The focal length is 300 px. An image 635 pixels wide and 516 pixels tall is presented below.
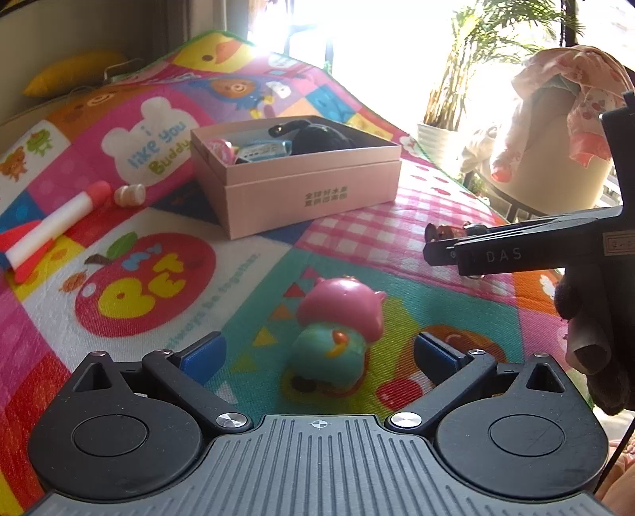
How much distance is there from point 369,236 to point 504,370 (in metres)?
0.194

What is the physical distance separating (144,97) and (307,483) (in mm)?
518

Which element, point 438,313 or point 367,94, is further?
point 367,94

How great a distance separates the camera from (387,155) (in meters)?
0.290

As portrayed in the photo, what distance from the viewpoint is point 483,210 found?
34.8cm

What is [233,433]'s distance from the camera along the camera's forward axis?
0.060 meters

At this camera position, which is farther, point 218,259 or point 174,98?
point 174,98

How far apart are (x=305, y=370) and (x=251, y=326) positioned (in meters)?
0.055

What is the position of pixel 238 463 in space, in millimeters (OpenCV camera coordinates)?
(-16, 40, 48)

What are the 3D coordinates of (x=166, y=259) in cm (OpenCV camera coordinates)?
(-12.7, -0.2, 22.5)

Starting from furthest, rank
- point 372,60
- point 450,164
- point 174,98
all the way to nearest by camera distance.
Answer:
point 372,60, point 450,164, point 174,98

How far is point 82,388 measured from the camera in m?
0.064

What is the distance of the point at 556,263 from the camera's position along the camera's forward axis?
10.6 cm

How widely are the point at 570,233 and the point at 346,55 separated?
9.159 ft

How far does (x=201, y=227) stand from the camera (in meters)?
0.269

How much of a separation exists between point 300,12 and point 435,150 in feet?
7.153

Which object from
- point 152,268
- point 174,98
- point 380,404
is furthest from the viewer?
point 174,98

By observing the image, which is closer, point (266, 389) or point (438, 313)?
point (266, 389)

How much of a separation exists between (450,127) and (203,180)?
160.9 cm

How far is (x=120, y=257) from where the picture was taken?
22.4cm

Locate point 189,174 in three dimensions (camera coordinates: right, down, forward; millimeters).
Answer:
(-176, -121, 369)

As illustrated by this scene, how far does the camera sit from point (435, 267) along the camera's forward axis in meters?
0.235

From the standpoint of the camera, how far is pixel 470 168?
0.961 meters
